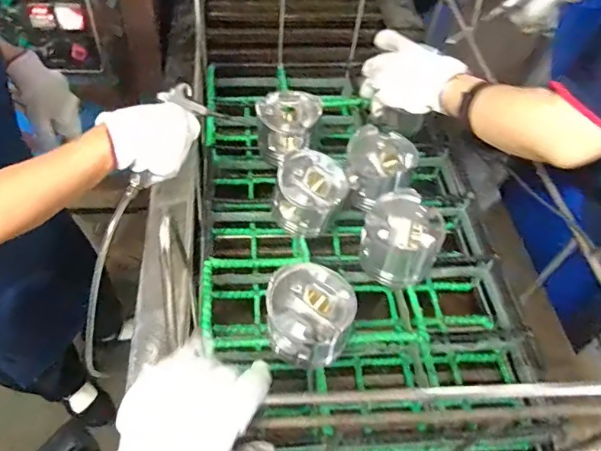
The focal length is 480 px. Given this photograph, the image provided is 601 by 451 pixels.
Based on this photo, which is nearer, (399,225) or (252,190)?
(399,225)

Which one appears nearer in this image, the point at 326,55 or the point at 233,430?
the point at 233,430

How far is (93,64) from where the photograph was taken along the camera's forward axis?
1.151 meters

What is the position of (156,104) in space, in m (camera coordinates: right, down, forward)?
(-0.193, -0.163, 0.627)

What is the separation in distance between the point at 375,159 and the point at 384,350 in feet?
1.056

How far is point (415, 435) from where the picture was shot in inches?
26.76

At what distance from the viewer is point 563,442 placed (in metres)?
0.683

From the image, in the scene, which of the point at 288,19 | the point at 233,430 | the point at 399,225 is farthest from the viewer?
the point at 288,19

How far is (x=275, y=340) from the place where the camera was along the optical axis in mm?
614

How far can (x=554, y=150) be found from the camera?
589mm

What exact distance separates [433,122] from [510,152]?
0.359 metres

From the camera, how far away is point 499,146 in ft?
2.098

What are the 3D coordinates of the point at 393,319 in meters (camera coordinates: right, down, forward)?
(0.154, 0.156, 0.811)

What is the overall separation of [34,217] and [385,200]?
0.475 m

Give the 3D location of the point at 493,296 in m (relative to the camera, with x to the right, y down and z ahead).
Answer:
(0.321, 0.119, 0.828)

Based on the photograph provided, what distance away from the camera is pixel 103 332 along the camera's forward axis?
109.5cm

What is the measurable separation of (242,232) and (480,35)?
2.666 feet

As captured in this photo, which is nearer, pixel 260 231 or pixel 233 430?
pixel 233 430

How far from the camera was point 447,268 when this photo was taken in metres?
0.868

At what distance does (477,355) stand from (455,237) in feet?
0.790

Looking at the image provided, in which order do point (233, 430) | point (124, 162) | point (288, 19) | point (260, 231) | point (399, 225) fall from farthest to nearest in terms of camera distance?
point (288, 19), point (260, 231), point (399, 225), point (124, 162), point (233, 430)

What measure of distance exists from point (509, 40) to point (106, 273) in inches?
44.57

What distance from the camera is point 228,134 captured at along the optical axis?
3.447 ft
